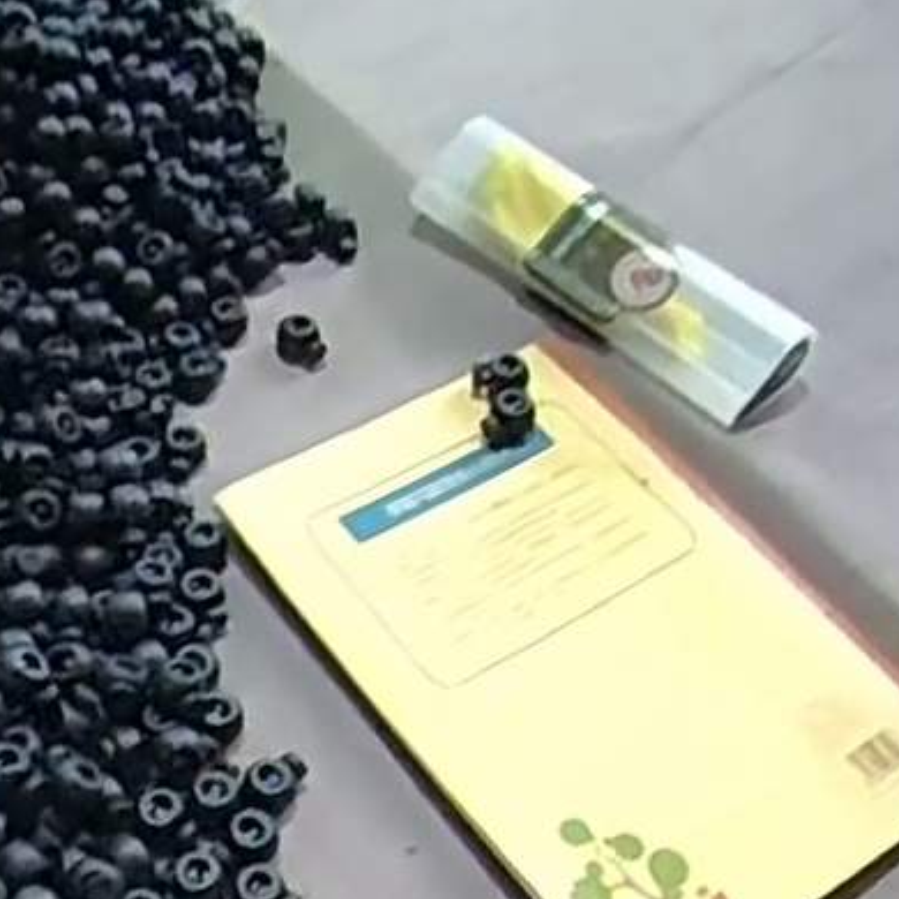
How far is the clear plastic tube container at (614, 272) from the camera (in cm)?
54.9
